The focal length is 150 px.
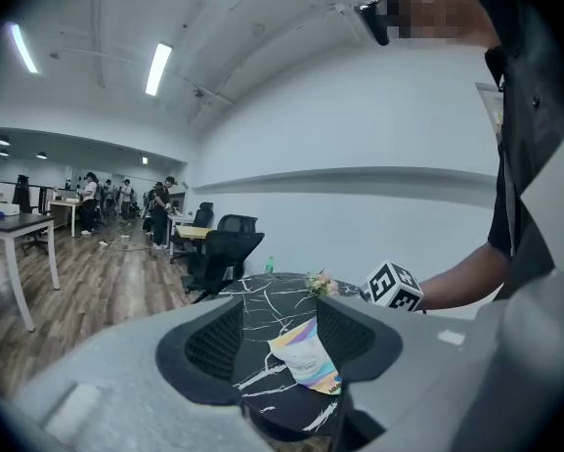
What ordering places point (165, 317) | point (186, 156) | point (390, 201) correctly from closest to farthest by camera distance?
1. point (165, 317)
2. point (390, 201)
3. point (186, 156)

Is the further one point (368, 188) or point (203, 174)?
point (203, 174)

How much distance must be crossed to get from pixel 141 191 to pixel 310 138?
4.764 meters

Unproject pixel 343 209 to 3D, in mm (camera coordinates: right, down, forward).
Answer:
(493, -129, 1134)

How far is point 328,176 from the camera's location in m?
1.232

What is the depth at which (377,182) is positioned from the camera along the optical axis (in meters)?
0.971

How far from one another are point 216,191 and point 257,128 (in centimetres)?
143.1

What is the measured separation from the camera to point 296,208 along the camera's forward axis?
1.432 m

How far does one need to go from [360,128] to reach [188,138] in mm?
3920

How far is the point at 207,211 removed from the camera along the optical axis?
261.6 cm

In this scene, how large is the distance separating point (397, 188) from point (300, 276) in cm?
90.0

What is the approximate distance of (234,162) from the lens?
200.5 cm

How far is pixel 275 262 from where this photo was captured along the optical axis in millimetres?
1554

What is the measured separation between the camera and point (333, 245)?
1.166 m

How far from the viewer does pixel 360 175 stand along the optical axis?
1058 millimetres

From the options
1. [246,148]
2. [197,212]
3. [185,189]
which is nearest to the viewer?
[246,148]

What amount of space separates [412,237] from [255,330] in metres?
1.056

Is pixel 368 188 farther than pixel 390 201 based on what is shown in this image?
Yes

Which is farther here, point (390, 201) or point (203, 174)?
point (203, 174)

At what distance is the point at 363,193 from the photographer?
1.040 meters

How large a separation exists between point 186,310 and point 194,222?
10.280ft

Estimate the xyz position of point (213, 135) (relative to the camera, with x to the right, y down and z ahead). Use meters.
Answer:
(-1.467, -1.957, 2.712)

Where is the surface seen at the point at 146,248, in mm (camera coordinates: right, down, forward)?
(-2865, 498, 2435)
